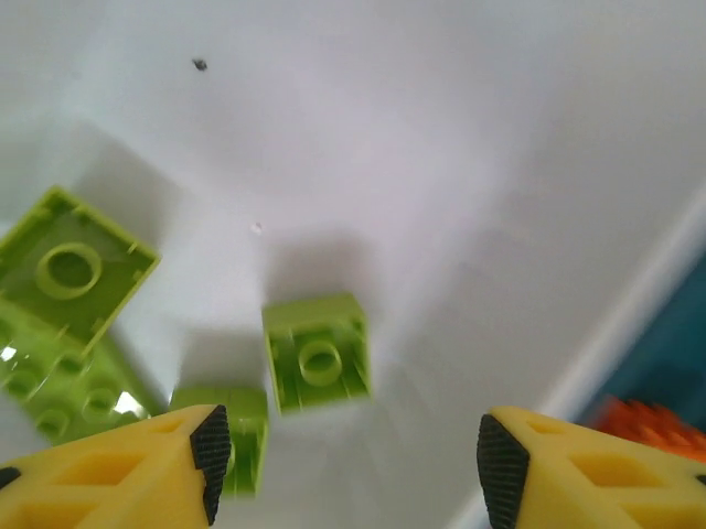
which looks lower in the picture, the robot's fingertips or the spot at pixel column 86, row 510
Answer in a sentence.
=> The spot at pixel column 86, row 510 is lower in the picture.
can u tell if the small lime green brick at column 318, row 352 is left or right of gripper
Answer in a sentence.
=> For alignment with the small lime green brick at column 318, row 352, the direction of travel is left.
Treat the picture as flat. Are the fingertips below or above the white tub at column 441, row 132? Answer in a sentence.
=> In the picture, the fingertips are below the white tub at column 441, row 132.
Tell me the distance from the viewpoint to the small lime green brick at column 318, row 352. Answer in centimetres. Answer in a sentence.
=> The distance between the camera and the small lime green brick at column 318, row 352 comes out to 13.7 cm.
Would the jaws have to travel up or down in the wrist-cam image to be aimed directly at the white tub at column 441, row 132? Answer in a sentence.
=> Per the wrist feed, pointing the jaws at the white tub at column 441, row 132 needs a move up.
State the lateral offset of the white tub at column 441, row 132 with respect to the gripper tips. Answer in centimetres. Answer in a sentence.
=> The TCP must translate sideways to align with the white tub at column 441, row 132, by 2.8 cm right.
